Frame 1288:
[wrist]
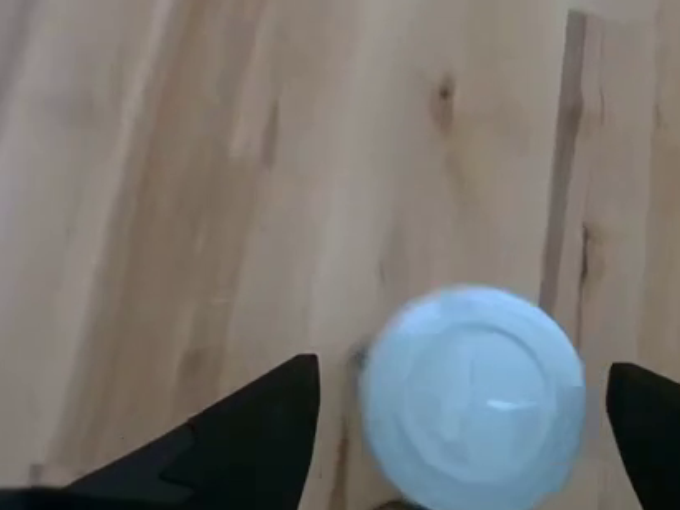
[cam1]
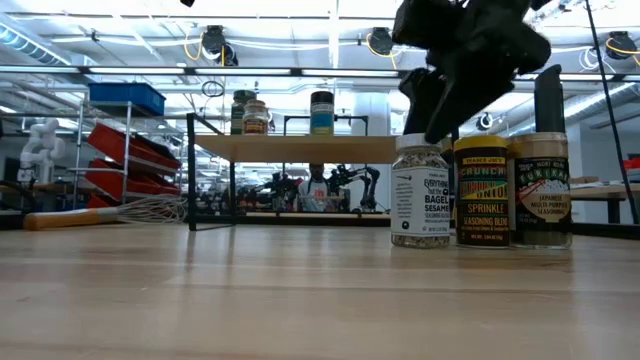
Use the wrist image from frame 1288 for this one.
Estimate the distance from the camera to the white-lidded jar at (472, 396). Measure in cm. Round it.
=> 10 cm.
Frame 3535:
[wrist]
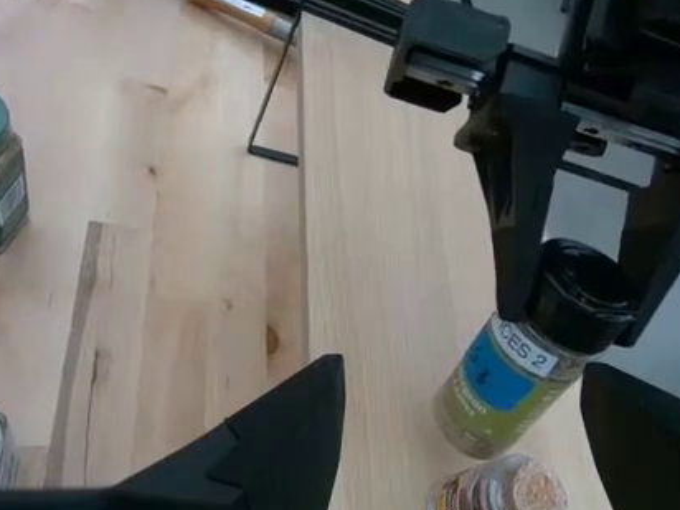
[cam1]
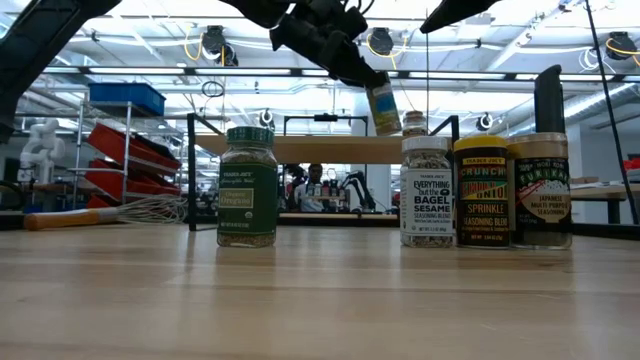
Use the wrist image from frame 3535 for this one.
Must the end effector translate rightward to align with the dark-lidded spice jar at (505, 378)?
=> Yes.
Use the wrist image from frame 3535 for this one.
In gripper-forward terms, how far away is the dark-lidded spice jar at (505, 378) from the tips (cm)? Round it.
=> 9 cm.
